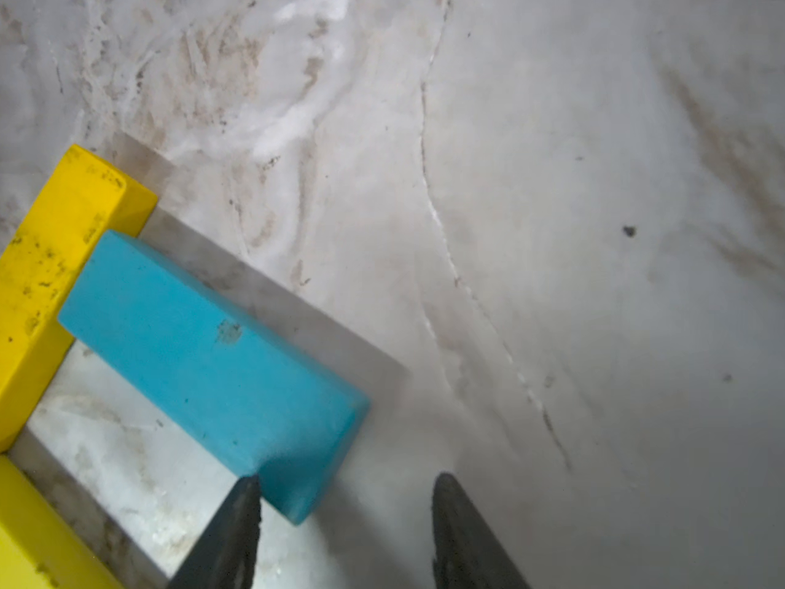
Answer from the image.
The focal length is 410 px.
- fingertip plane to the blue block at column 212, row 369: 19 mm
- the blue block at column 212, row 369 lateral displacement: 35 mm left
